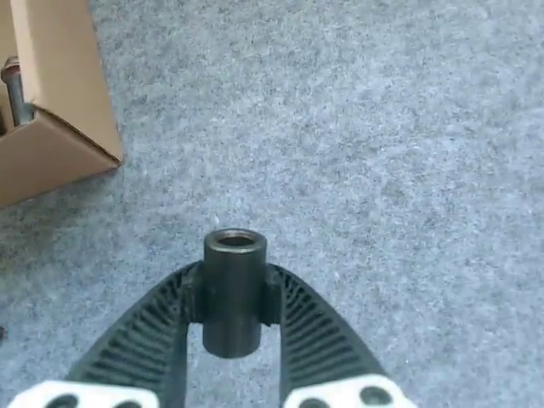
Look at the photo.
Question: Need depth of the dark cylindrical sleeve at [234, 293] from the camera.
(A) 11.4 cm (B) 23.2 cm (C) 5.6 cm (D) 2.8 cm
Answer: A

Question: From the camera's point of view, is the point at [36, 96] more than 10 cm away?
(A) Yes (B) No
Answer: A

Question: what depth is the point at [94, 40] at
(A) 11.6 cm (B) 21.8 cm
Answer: B

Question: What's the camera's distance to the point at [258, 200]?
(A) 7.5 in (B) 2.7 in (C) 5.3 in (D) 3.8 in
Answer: A

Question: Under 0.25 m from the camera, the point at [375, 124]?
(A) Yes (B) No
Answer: A

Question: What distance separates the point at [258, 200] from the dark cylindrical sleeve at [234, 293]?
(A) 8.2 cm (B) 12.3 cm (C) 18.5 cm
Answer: A

